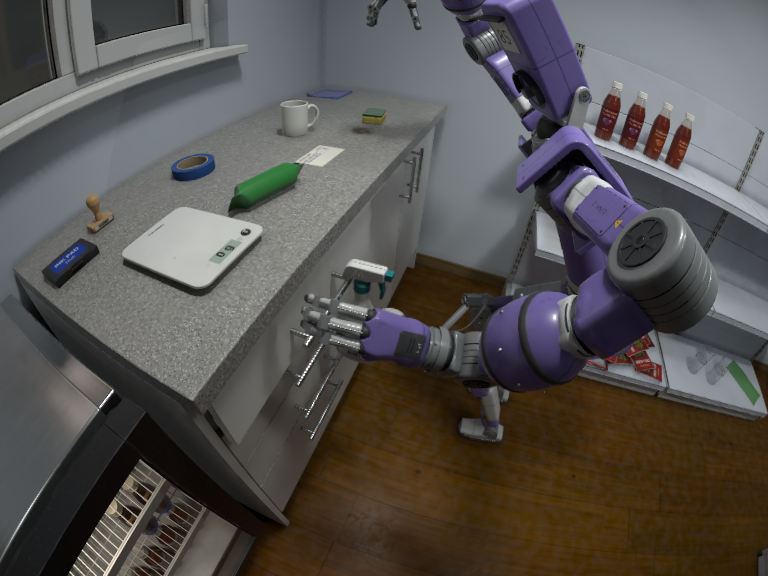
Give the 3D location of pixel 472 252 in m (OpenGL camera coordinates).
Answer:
(0.465, 0.186, -1.855)

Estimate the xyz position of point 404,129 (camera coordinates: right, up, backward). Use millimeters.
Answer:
(64, 497, -1060)

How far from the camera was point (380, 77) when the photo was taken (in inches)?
56.00

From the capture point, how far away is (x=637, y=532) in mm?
930

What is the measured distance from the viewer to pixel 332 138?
0.959 metres

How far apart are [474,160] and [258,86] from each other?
3.196ft

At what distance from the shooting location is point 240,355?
1.440 ft

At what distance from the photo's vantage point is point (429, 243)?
1914mm

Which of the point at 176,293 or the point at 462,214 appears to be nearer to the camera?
the point at 176,293

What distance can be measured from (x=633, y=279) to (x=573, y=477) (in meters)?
1.267

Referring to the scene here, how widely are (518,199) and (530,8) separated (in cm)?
121.1

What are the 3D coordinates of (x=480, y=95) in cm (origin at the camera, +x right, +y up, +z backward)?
(40.6, 80.9, -133.5)

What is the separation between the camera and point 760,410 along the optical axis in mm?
1147

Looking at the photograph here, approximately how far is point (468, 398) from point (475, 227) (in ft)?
2.756

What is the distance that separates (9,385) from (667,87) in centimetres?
200.2

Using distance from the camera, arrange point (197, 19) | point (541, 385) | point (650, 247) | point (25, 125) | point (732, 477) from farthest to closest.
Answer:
point (732, 477) → point (197, 19) → point (25, 125) → point (541, 385) → point (650, 247)

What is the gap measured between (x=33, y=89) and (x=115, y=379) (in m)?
0.690

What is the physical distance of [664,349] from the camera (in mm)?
1479

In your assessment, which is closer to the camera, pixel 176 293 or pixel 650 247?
pixel 650 247

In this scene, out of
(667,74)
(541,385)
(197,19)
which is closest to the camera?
(541,385)

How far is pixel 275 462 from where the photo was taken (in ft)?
2.481

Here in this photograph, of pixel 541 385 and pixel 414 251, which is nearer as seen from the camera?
pixel 541 385

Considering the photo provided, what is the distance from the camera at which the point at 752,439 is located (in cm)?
114.2
